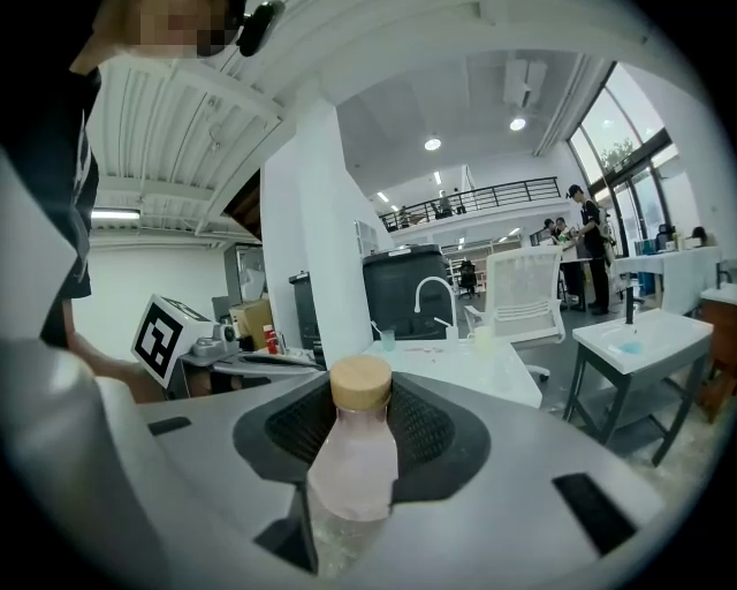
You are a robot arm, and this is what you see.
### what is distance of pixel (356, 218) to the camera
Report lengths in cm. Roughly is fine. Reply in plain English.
Relative to the camera, pixel (356, 218) sits at a depth of 263 centimeters.

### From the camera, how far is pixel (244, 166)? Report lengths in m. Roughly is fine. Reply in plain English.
From the viewpoint of this photo, pixel (244, 166) is 1.42 meters away.

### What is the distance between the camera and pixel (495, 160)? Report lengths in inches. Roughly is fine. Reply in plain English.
In camera coordinates, pixel (495, 160) has a depth of 166 inches.

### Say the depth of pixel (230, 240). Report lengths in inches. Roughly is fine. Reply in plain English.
In this image, the depth of pixel (230, 240) is roughly 115 inches.

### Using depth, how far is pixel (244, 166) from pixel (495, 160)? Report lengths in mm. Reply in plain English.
The 3D distance between pixel (244, 166) and pixel (495, 160) comes to 7022 millimeters.

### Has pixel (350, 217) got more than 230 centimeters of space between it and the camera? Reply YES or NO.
NO

